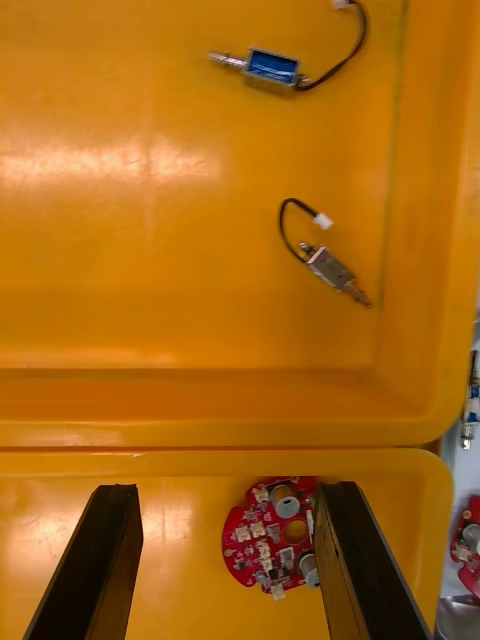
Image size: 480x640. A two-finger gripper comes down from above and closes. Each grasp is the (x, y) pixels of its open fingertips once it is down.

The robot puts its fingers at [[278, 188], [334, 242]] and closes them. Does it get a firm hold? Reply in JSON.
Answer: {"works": true}

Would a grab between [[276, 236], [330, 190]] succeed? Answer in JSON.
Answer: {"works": true}

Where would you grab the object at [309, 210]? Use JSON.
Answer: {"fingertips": [[284, 227], [322, 199]]}

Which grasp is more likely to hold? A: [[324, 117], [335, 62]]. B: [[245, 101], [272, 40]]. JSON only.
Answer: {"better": "B", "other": "misses"}

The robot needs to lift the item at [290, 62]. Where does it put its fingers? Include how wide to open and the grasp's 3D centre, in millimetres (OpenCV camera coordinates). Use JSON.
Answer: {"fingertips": [[243, 102], [261, 36]], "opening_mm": 38, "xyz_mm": [13, -141, 228]}

